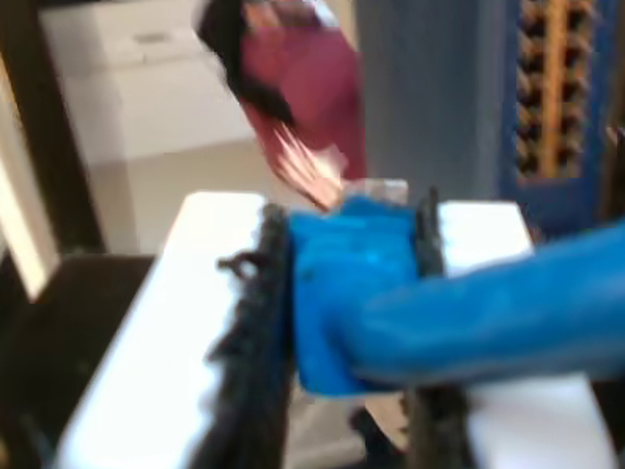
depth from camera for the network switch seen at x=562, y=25 ~33.2 cm.
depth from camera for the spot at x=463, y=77 ~36.4 cm.
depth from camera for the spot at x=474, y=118 ~36.1 cm.
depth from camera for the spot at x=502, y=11 ~32.4 cm.
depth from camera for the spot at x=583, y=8 ~32.9 cm.
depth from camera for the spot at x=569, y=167 ~36.4 cm.
